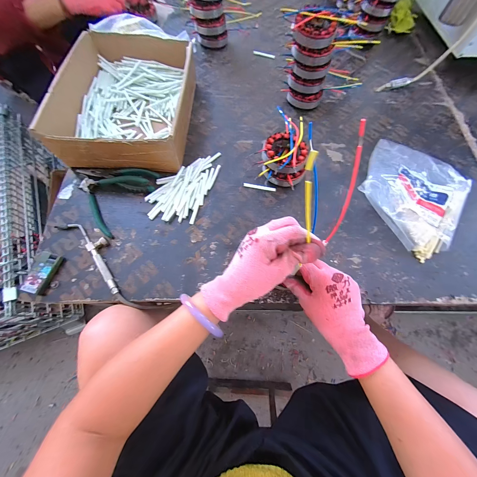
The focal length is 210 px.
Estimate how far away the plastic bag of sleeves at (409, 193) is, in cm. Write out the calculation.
Opposite edges: (358, 186), (457, 225)
True span ≈ 21.0 cm
Span in pixels = √((457 − 358)² + (225 − 186)²) = 106 px
Distance from the camera = focal length × true span ÷ span in pixels = 210 × 21.0 ÷ 106 = 41.6 cm
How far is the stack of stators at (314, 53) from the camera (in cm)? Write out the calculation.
Opposite edges: (317, 9), (304, 110)
True span ≈ 23.0 cm
Span in pixels = √((317 − 304)² + (110 − 9)²) = 102 px
Distance from the camera = focal length × true span ÷ span in pixels = 210 × 23.0 ÷ 102 = 47.4 cm
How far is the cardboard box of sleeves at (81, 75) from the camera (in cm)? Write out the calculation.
Opposite edges: (35, 113), (191, 112)
True span ≈ 34.2 cm
Span in pixels = √((191 − 35)² + (113 − 112)²) = 156 px
Distance from the camera = focal length × true span ÷ span in pixels = 210 × 34.2 ÷ 156 = 46.0 cm
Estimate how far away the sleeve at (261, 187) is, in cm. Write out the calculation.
Opposite edges: (243, 184), (276, 190)
True span ≈ 7.1 cm
Span in pixels = √((276 − 243)² + (190 − 184)²) = 34 px
Distance from the camera = focal length × true span ÷ span in pixels = 210 × 7.1 ÷ 34 = 43.9 cm
